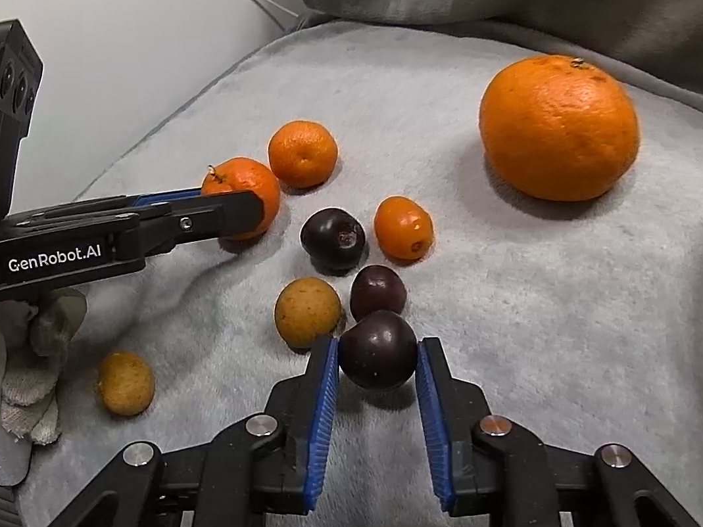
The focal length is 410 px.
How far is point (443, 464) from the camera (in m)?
0.071
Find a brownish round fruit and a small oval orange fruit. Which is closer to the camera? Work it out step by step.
Brownish round fruit: pixel (126, 378), depth ≈ 13.9 cm
Small oval orange fruit: pixel (404, 230), depth ≈ 16.0 cm
Compare the depths: 13.9 < 16.0
Answer: brownish round fruit
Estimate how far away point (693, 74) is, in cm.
18.4
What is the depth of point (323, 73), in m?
0.298
